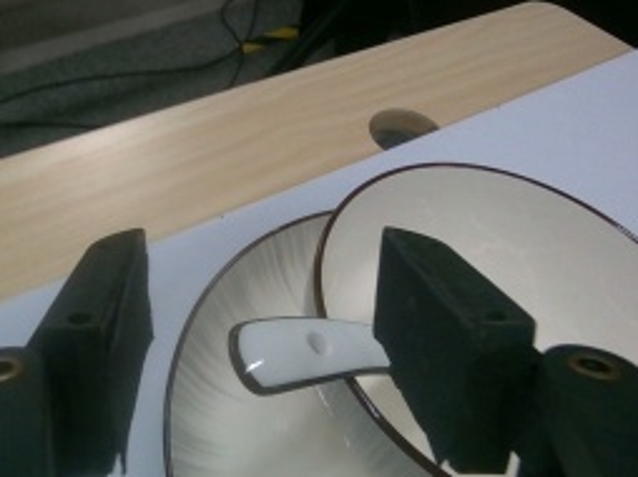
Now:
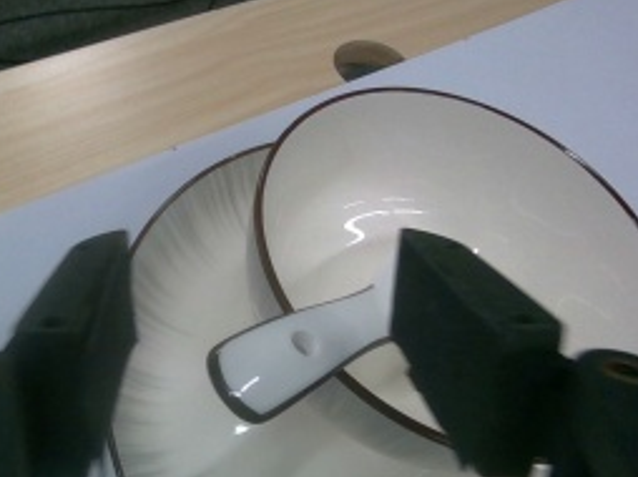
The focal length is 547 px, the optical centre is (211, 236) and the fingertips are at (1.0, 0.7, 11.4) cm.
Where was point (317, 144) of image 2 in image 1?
[370, 217]
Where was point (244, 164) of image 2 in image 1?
[293, 234]
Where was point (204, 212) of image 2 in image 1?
[256, 280]
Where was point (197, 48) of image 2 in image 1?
[237, 119]
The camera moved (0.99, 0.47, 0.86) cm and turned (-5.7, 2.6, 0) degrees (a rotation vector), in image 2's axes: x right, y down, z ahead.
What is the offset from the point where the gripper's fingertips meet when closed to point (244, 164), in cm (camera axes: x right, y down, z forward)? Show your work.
Same point in image 1: (293, 234)
Lens distortion: small
With the camera's turn undone = (293, 234) rotated by (5.7, -2.6, 0) degrees = (268, 180)
Disparity in x = 268 − 244 = 24 px
Pixels from centre = 268 − 211 = 57 px
Depth = (focal length × move right − pixels from centre × move ahead) ÷ disparity = (547 × 0.99 − 57 × 0.86) ÷ 24 = (541.53 − 49.02) ÷ 24 = 492.51 ÷ 24 = 20.5 cm
Right of the camera = (x − centre x) × depth ÷ focal length = (244 − 211) × 20.5 ÷ 547 = 1.2 cm
Down from the camera = (y − centre y) × depth ÷ focal length = (164 − 236) × 20.5 ÷ 547 = -2.7 cm
Offset = (right, down, depth) − fingertips = (1.2, -2.7, 20.5) − (1.0, 0.7, 11.4) = (0.2, -3.4, 9.1) cm
Between the fingers? no
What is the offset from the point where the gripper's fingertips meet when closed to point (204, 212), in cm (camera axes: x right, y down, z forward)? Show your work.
Same point in image 1: (256, 280)
Lens distortion: small
With the camera's turn undone = (256, 280) rotated by (5.7, -2.6, 0) degrees = (231, 225)
Disparity in x = 231 − 204 = 27 px
Pixels from centre = 231 − 211 = 20 px
Depth = (focal length × move right − pixels from centre × move ahead) ÷ disparity = (547 × 0.99 − 20 × 0.86) ÷ 27 = (541.53 − 17.2) ÷ 27 = 524.33 ÷ 27 = 19.4 cm
Right of the camera = (x − centre x) × depth ÷ focal length = (204 − 211) × 19.4 ÷ 547 = -0.2 cm
Down from the camera = (y − centre y) × depth ÷ focal length = (212 − 236) × 19.4 ÷ 547 = -0.9 cm
Offset = (right, down, depth) − fingertips = (-0.2, -0.9, 19.4) − (1.0, 0.7, 11.4) = (-1.2, -1.6, 8.0) cm
Between the fingers? no
